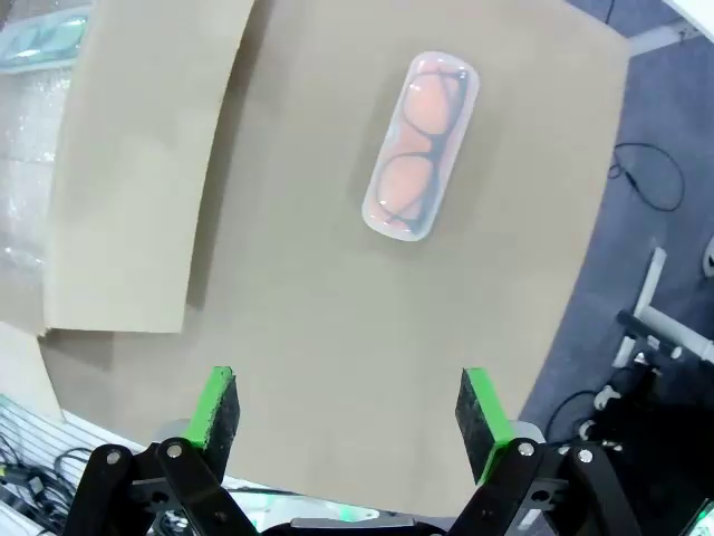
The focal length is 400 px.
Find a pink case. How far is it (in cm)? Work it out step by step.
Position in the image: (422, 145)
Endpoints: (386, 134), (456, 158)
Apparent size = √((456 − 386)² + (158 − 134)²) = 74 px
Physical size ≈ 6.5 cm
Distance = focal length × physical size / apparent size = 400 × 6.5 / 74 = 35.1 cm
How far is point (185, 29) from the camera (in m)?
0.257
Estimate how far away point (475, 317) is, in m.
0.376
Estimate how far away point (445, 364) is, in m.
0.389
